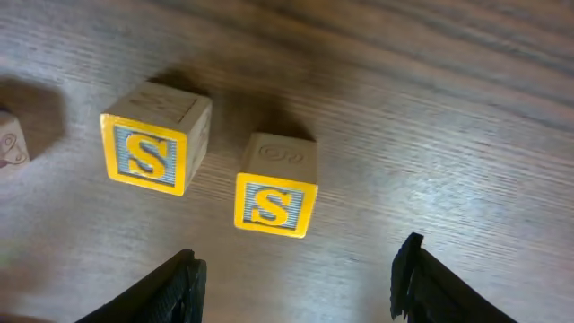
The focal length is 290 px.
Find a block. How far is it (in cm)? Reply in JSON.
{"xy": [154, 125], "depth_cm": 9.9}
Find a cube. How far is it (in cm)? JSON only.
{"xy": [14, 157], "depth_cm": 14.1}
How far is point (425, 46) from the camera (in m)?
0.10
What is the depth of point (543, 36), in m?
0.10
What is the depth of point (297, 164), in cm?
11.5
